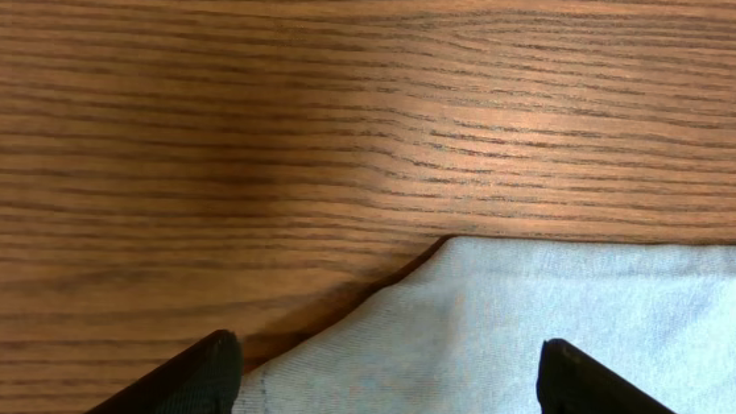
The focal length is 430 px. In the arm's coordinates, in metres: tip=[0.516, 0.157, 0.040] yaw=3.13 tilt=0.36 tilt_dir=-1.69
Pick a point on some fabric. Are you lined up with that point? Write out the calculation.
Fabric: pixel (689, 315)
Where the gripper would land: (384, 294)
Gap right in the picture: about 0.103 m
Gap up in the picture: about -0.009 m
Picture right, in the arm's axes = (cos(yaw), sin(yaw)) = (cos(3.13), sin(3.13)) = (-1.000, 0.012)
Picture up, in the arm's axes = (-sin(yaw), cos(yaw)) = (-0.012, -1.000)
Move = gap right * picture right + gap up * picture up = 0.103 * (-1.000, 0.012) + (-0.009) * (-0.012, -1.000) = (-0.103, 0.010) m
Target = tip + move = (0.516, 0.157) + (-0.103, 0.010) = (0.413, 0.167) m
Distance to move = sqrt((-0.103)^2 + 0.010^2) = 0.103 m
Lined up (within 0.02 m)? 0.103 >= 0.02, so no
